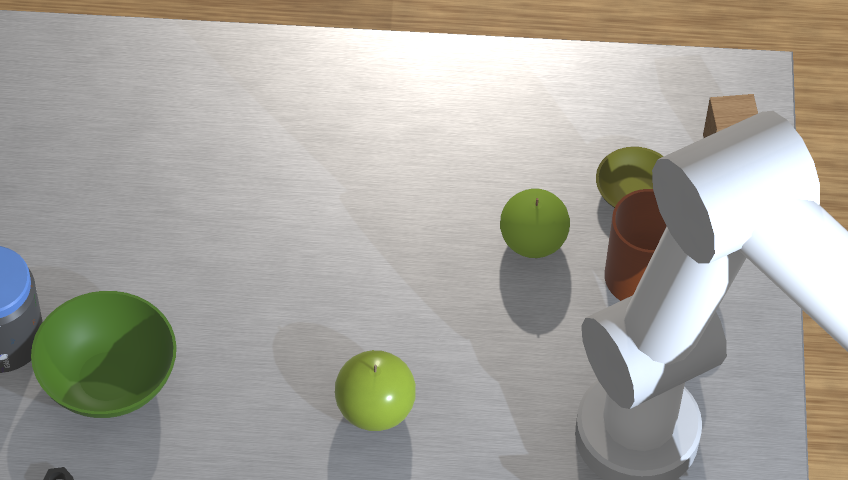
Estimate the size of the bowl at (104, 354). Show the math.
Physical size ~ 13.7 cm
Endpoints: (31, 354), (175, 354)
Apparent size = 175 - 31 = 144 px
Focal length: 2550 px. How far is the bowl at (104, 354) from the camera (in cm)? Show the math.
Distance = focal length * physical size / apparent size = 2550 * 13.7 / 144 = 242.6 cm
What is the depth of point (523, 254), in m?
2.538
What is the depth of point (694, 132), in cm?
265.5
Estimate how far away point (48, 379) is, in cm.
244.3
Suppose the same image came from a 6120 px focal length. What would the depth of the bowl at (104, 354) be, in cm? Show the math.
Distance = focal length * physical size / apparent size = 6120 * 13.7 / 144 = 582.2 cm
